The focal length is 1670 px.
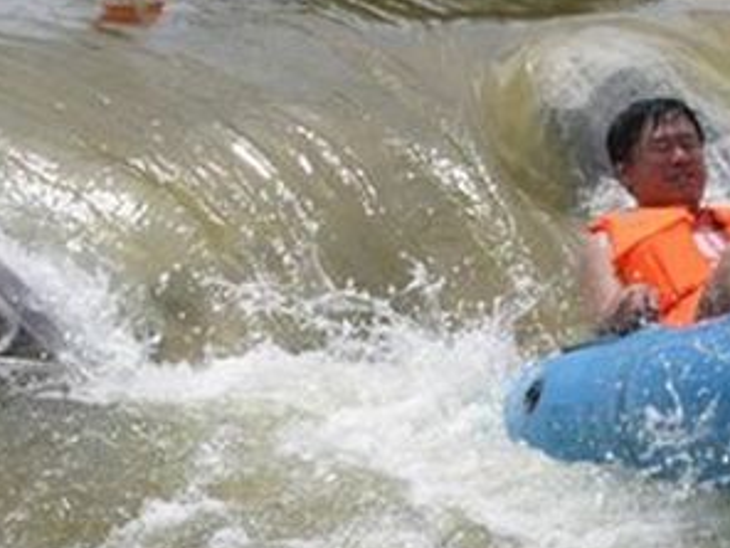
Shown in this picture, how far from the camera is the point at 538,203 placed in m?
6.80

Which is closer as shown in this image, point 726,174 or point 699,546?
point 699,546

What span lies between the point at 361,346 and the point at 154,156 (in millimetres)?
1445

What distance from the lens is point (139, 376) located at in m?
5.28

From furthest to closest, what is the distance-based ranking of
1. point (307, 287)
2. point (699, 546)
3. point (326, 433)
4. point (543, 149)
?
1. point (543, 149)
2. point (307, 287)
3. point (326, 433)
4. point (699, 546)

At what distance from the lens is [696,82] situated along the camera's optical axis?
756 centimetres

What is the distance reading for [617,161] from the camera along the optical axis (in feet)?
16.3

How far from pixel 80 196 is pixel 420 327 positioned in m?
1.32

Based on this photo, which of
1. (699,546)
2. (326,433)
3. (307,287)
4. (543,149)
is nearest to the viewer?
(699,546)

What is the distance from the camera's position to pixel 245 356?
5.47 metres

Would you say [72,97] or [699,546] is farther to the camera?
[72,97]

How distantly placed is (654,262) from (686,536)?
1011mm

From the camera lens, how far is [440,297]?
20.0ft

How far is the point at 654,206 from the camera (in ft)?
15.9

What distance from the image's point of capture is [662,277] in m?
4.50

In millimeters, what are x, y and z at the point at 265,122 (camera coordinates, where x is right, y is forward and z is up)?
(-408, 6979, 626)

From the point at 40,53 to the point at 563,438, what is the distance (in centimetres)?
455

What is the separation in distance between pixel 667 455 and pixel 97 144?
11.0 feet

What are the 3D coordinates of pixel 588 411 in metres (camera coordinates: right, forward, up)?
(0.56, 4.19, -0.35)

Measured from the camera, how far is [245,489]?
4228 millimetres

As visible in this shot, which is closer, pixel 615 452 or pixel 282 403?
pixel 615 452

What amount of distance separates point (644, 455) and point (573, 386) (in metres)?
0.37

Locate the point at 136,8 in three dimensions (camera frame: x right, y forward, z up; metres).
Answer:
(-1.40, 10.48, 1.63)
